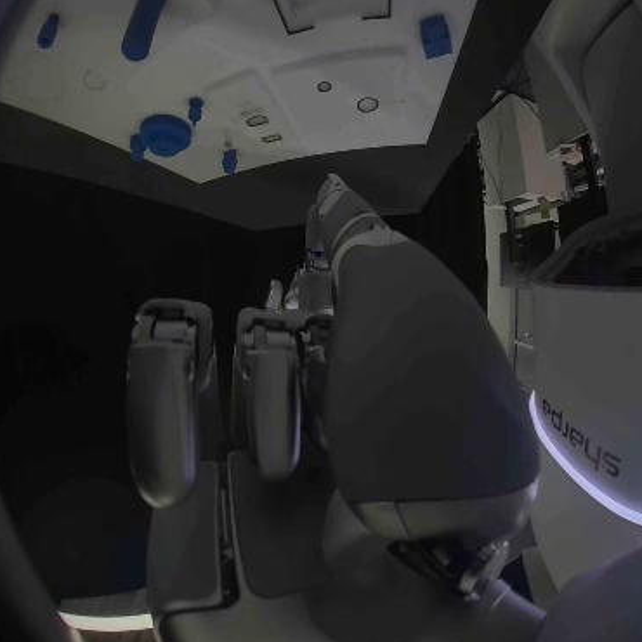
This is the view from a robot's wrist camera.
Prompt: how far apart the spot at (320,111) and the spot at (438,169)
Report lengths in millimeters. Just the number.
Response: 272

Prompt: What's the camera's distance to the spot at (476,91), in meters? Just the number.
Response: 0.160

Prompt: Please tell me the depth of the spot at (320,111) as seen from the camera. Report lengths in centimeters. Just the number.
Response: 21.1

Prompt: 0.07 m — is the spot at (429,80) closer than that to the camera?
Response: no

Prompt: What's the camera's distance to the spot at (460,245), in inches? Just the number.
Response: 53.6

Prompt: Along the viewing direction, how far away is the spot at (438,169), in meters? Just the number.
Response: 0.362

